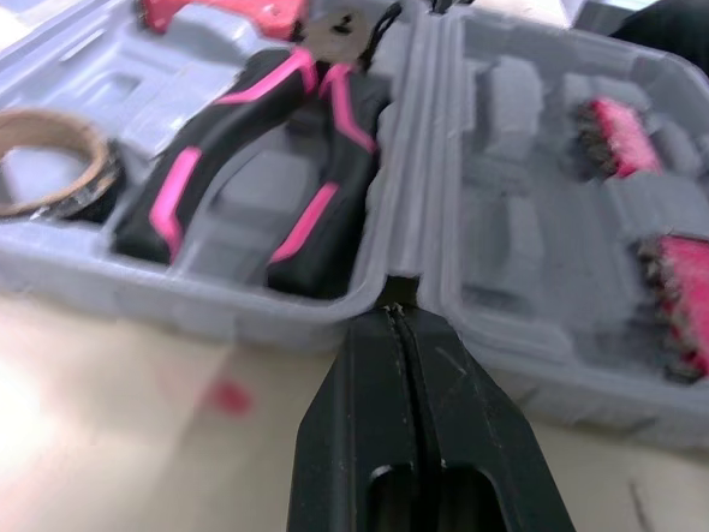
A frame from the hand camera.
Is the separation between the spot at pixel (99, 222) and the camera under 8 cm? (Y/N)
N
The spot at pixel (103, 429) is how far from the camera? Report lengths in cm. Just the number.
9.7
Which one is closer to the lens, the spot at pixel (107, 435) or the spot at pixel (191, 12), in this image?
spot at pixel (107, 435)
